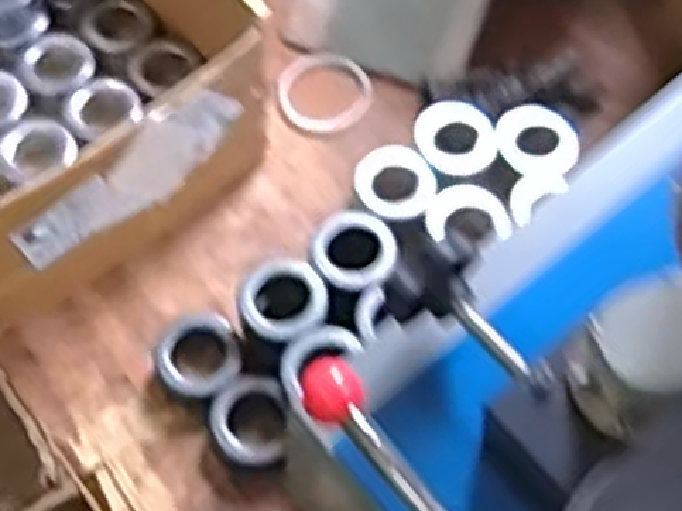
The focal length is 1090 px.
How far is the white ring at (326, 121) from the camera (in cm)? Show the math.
Endpoints: (274, 92), (374, 92)
True size ≈ 9.5 cm
Size in pixels = 374 - 274 = 100 px
Depth = focal length × true size / size in pixels = 1090 × 9.5 / 100 = 103.5 cm
